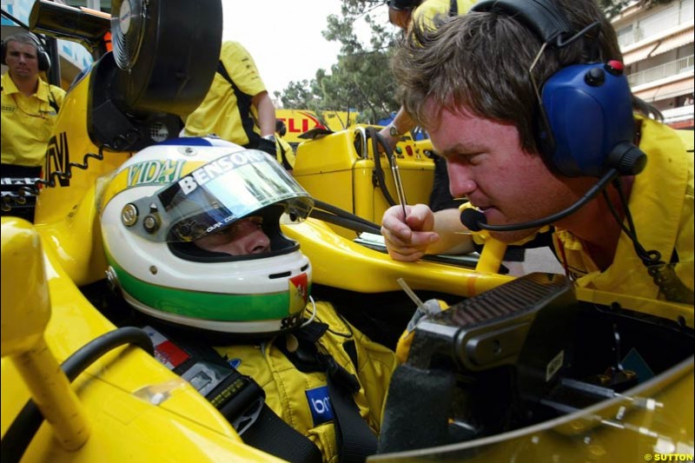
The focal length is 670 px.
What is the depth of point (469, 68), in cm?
65.7
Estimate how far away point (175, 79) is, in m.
0.82
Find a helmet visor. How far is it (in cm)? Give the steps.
Pixel: (220, 198)
Edges: (124, 221), (293, 179)
Span in pixels = √((293 - 124)² + (221 - 179)²) = 174 px
Actual span ≈ 21.3 cm
Depth = focal length × actual span / span in pixels = 670 × 21.3 / 174 = 82.0 cm
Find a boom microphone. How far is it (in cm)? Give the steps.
Pixel: (481, 221)
Edges: (469, 229), (618, 174)
Span in pixels = √((618 - 469)² + (229 - 174)²) = 159 px
Actual span ≈ 16.8 cm
Depth = focal length × actual span / span in pixels = 670 × 16.8 / 159 = 70.8 cm
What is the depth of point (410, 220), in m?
0.94
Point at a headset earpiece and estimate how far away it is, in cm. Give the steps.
Pixel: (591, 121)
Edges: (578, 64), (602, 174)
Span in pixels = √((602 - 578)² + (174 - 64)²) = 113 px
Actual span ≈ 9.3 cm
Depth = focal length × actual span / span in pixels = 670 × 9.3 / 113 = 55.1 cm
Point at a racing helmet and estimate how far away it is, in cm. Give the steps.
Pixel: (196, 211)
Edges: (115, 173), (302, 310)
Span in pixels = √((302 - 115)² + (310 - 173)²) = 232 px
Actual span ≈ 28.6 cm
Depth = focal length × actual span / span in pixels = 670 × 28.6 / 232 = 82.6 cm
